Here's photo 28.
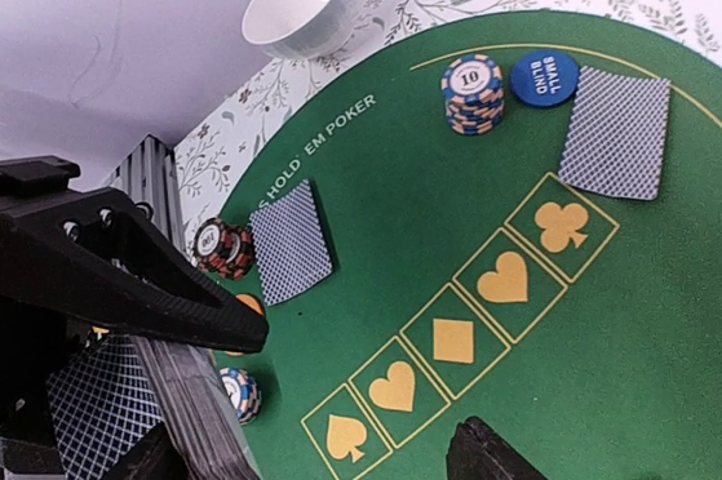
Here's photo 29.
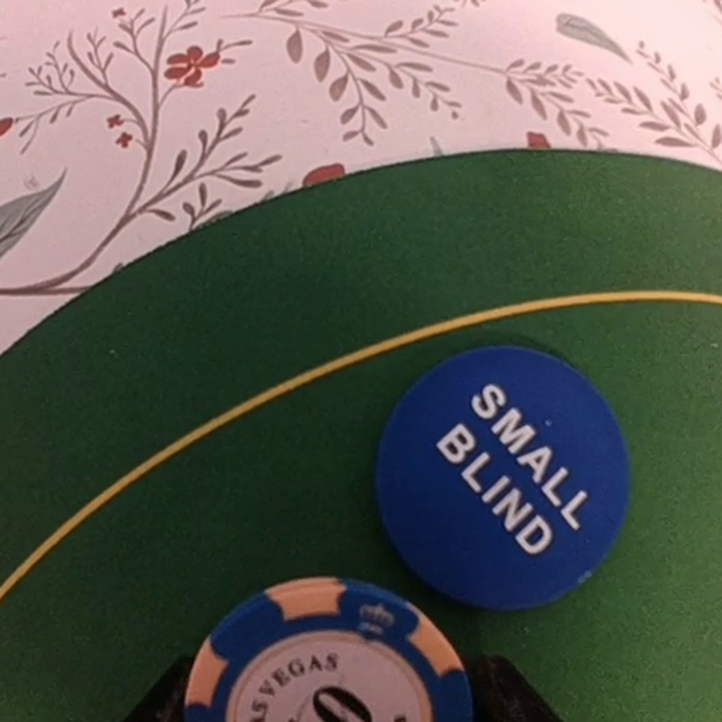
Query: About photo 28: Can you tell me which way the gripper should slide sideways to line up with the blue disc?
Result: right
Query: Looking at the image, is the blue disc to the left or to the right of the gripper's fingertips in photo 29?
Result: right
